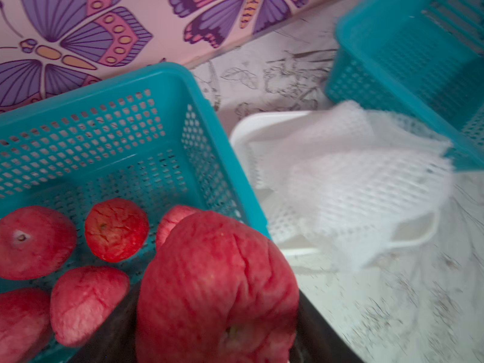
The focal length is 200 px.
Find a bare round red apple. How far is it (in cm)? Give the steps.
Position in the image: (31, 242)
Edges: (21, 208), (38, 277)
Apparent span = sqrt((38 - 21)**2 + (277 - 208)**2) = 71 px
True span ~ 7.0 cm
Distance = focal length * true span / apparent span = 200 * 7.0 / 71 = 19.7 cm
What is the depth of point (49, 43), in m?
0.248
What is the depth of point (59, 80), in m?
0.289
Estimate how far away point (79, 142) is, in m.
0.250
